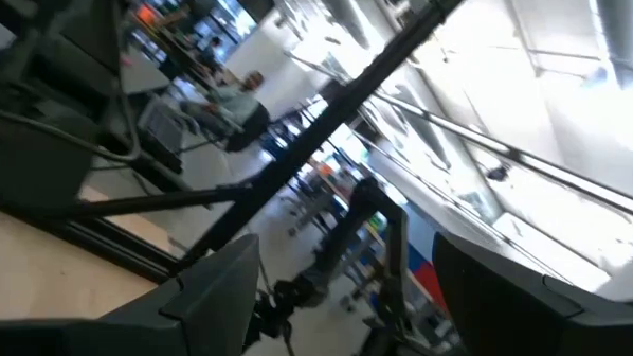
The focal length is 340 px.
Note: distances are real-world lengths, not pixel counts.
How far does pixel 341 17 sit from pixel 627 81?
123.39 inches

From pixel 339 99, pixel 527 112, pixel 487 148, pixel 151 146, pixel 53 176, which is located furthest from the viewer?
pixel 527 112

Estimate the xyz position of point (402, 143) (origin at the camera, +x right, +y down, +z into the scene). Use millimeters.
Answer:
(1254, -499, 5023)

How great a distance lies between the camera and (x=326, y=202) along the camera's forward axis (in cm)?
491.8

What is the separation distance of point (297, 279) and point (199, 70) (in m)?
3.134

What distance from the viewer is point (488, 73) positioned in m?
3.656

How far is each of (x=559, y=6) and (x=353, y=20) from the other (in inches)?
90.16

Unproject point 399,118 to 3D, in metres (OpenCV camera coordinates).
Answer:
(1.202, -0.865, 5.001)

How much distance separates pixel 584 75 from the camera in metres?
2.746

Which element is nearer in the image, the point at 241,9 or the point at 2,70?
the point at 2,70

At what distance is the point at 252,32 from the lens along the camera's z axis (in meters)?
4.468

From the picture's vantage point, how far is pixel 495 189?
4963 mm

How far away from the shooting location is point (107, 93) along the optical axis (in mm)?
321

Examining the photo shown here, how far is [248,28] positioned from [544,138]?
374.2 cm

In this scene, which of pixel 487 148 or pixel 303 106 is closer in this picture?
pixel 487 148

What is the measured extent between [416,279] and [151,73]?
3.005 meters

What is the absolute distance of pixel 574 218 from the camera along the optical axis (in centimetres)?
411.2

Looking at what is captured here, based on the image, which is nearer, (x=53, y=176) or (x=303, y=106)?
(x=53, y=176)

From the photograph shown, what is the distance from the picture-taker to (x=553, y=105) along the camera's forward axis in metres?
3.253

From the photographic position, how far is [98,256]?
52.8 cm

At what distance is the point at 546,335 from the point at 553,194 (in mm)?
4957

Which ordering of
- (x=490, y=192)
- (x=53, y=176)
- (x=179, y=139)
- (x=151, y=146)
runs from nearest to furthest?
(x=53, y=176), (x=151, y=146), (x=179, y=139), (x=490, y=192)

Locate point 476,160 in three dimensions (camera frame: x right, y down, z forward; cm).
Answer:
(235.1, -25.5, 504.5)
